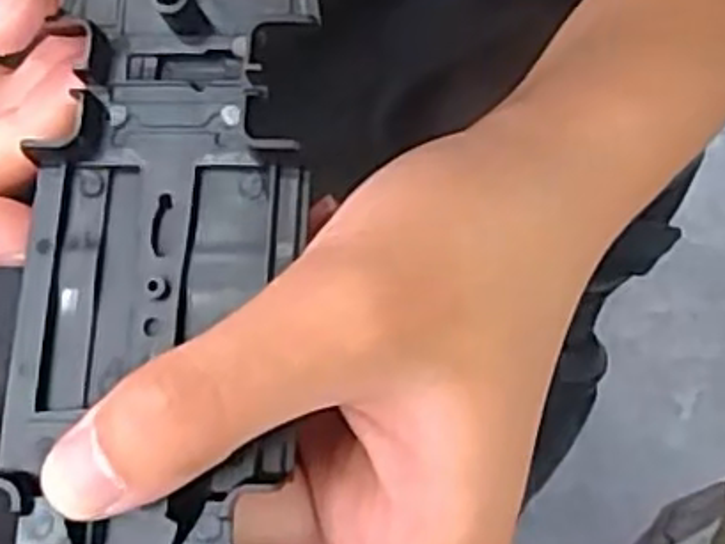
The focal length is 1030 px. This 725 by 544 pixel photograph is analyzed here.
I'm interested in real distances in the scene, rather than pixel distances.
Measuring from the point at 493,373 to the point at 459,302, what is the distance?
1.4 cm

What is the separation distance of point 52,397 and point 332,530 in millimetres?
51

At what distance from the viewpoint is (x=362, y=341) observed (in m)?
0.155

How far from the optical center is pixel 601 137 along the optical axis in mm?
193

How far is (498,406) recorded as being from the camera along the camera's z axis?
16.9 centimetres

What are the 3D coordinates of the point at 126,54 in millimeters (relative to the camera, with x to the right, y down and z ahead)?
(-41, -39, 185)

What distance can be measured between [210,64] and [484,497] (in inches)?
3.44

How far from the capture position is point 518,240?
0.573ft

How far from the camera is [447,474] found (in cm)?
16.5

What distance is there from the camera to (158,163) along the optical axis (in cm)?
17.9

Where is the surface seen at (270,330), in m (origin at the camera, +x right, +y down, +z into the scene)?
(-0.013, 0.008, 0.153)

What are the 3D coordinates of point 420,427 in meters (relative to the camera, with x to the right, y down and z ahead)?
(0.010, 0.024, 0.166)

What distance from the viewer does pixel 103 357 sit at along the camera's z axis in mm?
176

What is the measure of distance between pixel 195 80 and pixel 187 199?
0.071 feet

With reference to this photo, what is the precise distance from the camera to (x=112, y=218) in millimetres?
181

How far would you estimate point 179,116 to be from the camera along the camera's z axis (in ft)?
0.593
